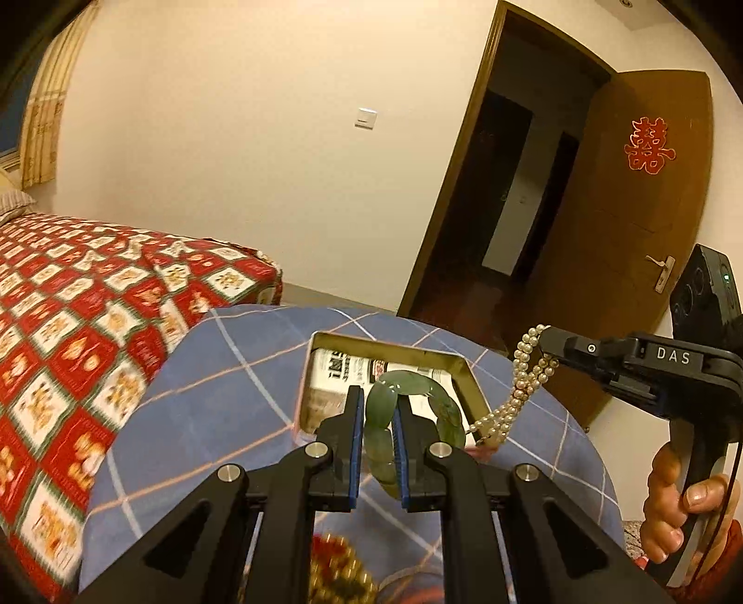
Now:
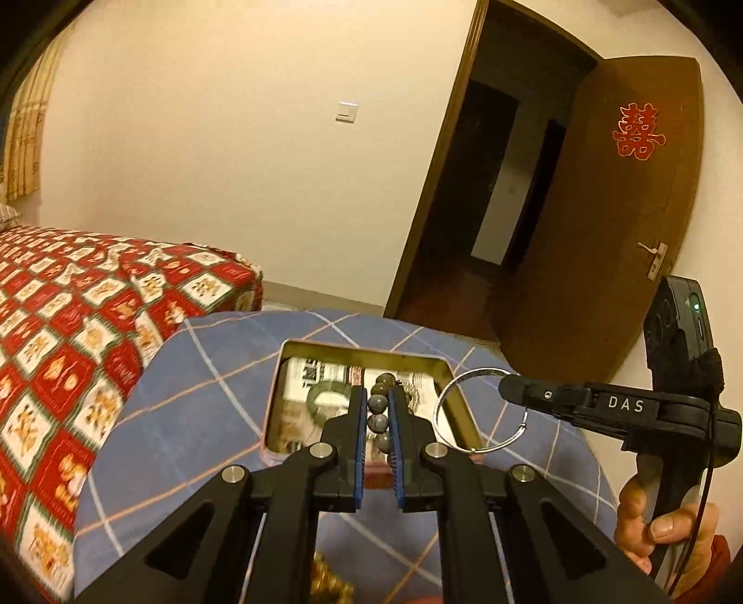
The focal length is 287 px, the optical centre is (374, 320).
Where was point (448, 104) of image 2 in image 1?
[465, 114]
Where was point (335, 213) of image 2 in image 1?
[351, 217]
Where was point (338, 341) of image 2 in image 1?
[363, 335]
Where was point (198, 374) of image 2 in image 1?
[224, 361]
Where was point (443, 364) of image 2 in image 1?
[461, 361]
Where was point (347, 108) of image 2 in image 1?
[366, 115]
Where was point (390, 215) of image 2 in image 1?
[405, 222]
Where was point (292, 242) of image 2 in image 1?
[307, 244]
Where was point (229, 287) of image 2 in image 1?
[252, 281]
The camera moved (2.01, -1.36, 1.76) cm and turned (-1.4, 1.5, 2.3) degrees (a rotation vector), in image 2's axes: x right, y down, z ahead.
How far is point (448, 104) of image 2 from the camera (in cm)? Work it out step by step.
In image 1: (465, 114)
Lens distortion: too large to triangulate
Estimated depth ≈ 102.0 cm
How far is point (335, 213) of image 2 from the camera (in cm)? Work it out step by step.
In image 1: (351, 217)
Lens distortion: small
Without the rotation = (351, 217) rotated by (1.4, -1.5, -2.3) degrees = (339, 210)
Disparity in x = 339 − 335 = 4 px, too small to triangulate
Estimated depth ≈ 130.5 cm
